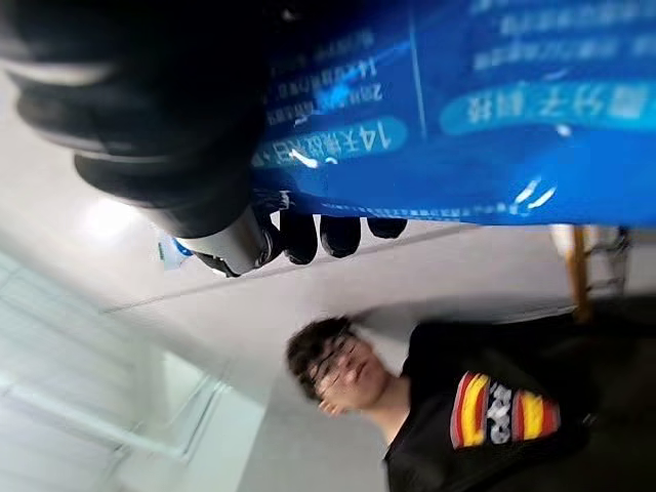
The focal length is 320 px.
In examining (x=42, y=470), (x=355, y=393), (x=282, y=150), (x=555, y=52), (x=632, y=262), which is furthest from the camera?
(x=42, y=470)

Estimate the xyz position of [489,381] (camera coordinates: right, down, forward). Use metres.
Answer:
(0.245, 0.165, 0.451)

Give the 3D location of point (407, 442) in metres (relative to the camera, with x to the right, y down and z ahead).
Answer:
(0.149, 0.282, 0.513)

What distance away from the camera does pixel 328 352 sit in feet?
2.041

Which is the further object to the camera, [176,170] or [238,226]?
[238,226]

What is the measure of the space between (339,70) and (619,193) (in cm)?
7.9

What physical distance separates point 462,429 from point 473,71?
49.9cm

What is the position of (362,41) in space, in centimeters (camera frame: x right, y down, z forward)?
(1.0, -4.4, 6.4)

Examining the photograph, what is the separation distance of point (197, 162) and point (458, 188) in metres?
0.066

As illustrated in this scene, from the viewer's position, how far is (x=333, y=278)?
2.076 ft

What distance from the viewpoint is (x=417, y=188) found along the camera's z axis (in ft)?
0.285

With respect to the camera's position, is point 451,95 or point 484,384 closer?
point 451,95

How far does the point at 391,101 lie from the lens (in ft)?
0.233

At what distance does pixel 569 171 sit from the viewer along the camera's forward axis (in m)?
0.086

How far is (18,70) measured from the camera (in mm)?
47

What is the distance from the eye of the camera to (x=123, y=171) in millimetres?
67

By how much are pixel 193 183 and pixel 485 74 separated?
0.064 meters

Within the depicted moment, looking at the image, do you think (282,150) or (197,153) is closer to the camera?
(197,153)

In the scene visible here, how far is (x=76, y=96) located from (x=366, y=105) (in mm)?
55

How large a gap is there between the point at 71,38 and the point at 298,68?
4.3cm

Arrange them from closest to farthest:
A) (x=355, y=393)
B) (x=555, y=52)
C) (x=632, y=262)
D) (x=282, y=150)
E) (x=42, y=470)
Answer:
(x=555, y=52)
(x=282, y=150)
(x=632, y=262)
(x=355, y=393)
(x=42, y=470)

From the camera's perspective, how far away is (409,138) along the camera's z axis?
7.6cm

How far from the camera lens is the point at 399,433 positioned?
0.544 m
